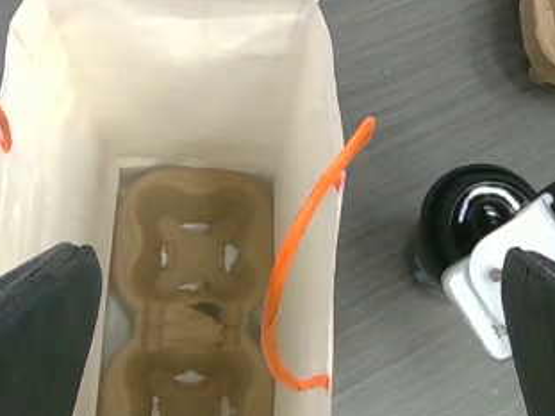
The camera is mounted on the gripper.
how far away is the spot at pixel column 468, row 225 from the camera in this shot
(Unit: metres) about 0.43 m
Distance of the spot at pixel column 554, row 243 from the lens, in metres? about 0.30 m
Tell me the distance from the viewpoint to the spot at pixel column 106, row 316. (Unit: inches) about 20 in
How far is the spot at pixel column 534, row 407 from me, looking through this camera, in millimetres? about 128 mm
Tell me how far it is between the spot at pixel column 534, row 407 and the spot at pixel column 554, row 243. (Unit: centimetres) about 19 cm
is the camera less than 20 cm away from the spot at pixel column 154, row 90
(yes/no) no
